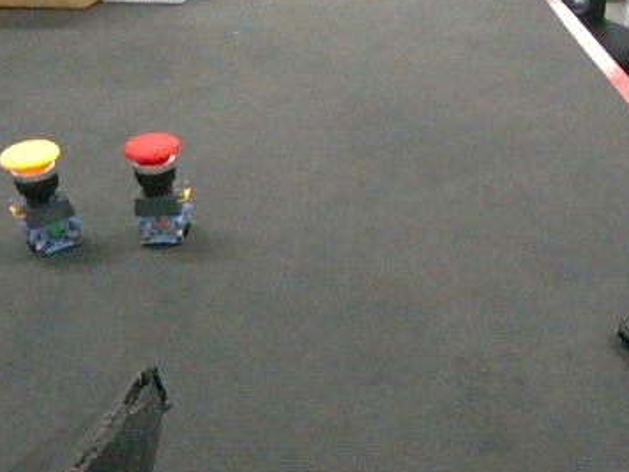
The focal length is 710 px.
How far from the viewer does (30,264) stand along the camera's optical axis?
1.753ft

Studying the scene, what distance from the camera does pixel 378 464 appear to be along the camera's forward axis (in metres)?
0.36

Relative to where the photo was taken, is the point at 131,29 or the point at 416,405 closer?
the point at 416,405

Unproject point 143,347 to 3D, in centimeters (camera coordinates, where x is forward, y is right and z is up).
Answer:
(45.0, -10.4, -6.9)

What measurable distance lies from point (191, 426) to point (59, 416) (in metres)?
0.07

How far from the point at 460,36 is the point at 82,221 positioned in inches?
25.58

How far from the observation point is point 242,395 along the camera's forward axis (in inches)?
16.15

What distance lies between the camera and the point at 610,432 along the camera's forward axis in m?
0.37

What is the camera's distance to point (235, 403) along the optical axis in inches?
15.95

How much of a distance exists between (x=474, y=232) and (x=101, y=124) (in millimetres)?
422

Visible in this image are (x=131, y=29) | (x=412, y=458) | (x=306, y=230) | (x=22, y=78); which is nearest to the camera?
(x=412, y=458)

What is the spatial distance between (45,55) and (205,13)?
10.76 inches

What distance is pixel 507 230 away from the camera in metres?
0.56

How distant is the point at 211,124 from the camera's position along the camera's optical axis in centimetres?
76.0

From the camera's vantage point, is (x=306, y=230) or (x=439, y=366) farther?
(x=306, y=230)

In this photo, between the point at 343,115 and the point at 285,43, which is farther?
the point at 285,43

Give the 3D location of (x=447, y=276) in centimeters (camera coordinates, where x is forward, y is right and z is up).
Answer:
(50.2, 9.6, -2.9)

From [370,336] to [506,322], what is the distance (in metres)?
0.09

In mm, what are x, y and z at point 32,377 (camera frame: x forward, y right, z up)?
(434, -164, -83)

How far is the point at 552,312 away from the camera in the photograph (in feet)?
1.51

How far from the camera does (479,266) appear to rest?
1.682ft

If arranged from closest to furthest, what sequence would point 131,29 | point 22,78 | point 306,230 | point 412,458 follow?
1. point 412,458
2. point 306,230
3. point 22,78
4. point 131,29

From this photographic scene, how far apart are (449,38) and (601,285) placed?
2.015 ft
